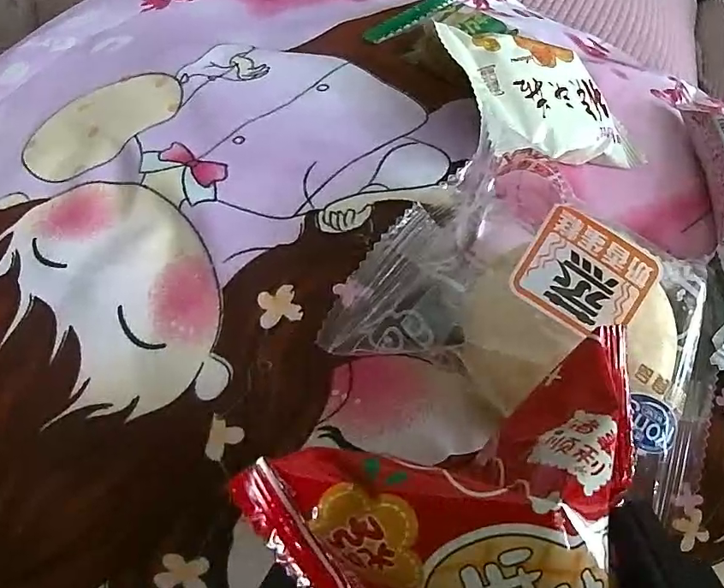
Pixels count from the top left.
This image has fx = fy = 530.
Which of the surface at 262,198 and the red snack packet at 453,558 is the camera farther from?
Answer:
the surface at 262,198
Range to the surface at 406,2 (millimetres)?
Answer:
270mm
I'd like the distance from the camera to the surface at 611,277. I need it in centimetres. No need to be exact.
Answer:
11cm
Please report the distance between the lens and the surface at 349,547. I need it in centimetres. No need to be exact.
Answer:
8cm
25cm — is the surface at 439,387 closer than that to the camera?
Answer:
yep
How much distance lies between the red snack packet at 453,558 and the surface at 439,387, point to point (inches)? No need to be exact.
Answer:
3in
